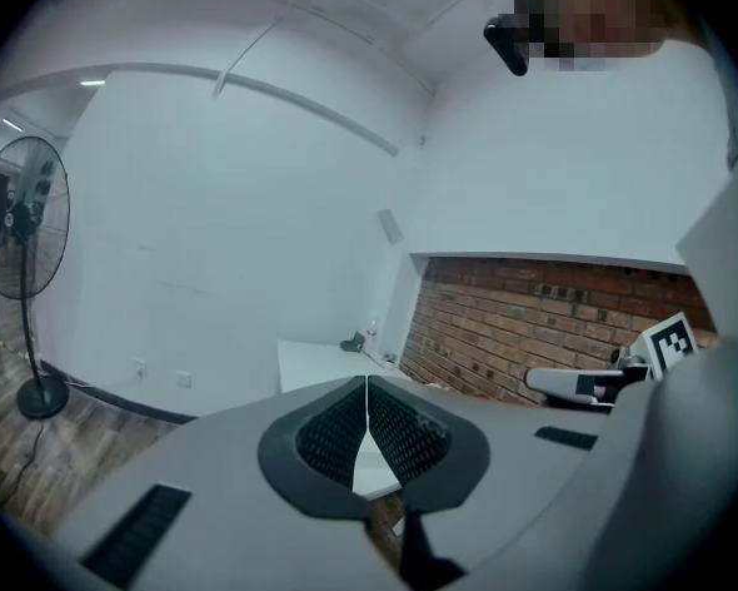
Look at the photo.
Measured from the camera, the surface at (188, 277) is 72.7 cm away.
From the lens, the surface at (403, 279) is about 119.1 cm away.
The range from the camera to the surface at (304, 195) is 95.0 cm.
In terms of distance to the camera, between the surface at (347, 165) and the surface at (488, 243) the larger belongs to the surface at (347, 165).
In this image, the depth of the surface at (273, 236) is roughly 91.2 cm.
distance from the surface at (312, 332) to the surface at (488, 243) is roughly 104.0 cm
